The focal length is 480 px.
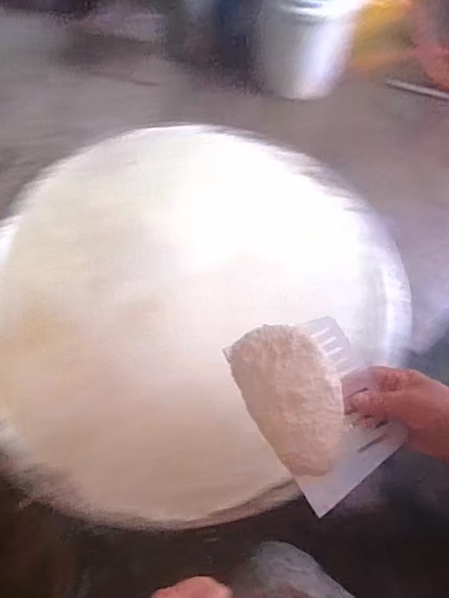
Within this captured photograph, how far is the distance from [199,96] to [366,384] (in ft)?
6.20

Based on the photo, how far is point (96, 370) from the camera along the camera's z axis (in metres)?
0.59

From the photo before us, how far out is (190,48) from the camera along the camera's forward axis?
79.76 inches

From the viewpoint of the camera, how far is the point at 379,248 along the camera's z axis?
74.0cm

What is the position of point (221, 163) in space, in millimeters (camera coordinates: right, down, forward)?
(-8, -212, 797)

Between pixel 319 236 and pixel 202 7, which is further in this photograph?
pixel 202 7

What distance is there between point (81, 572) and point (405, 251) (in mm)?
1523

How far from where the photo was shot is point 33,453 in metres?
0.56

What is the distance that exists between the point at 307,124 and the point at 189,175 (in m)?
1.40

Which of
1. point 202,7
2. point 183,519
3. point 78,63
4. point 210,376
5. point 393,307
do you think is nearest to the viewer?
point 183,519

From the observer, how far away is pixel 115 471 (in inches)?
21.75

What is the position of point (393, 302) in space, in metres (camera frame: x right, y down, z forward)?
(0.235, 0.009, 0.705)

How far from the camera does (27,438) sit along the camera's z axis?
56.4cm

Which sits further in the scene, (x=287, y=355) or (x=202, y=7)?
(x=202, y=7)

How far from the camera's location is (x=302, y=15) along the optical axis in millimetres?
1872

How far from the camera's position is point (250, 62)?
6.558 feet

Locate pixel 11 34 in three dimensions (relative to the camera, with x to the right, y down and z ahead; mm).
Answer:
(-928, -1138, 2130)

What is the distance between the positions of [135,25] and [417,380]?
2017mm

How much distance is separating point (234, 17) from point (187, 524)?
74.79 inches

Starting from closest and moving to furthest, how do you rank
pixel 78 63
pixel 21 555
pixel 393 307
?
pixel 393 307 < pixel 21 555 < pixel 78 63

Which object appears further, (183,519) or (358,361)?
(358,361)

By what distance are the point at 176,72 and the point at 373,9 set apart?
759 millimetres

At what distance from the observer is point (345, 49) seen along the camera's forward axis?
6.268 feet
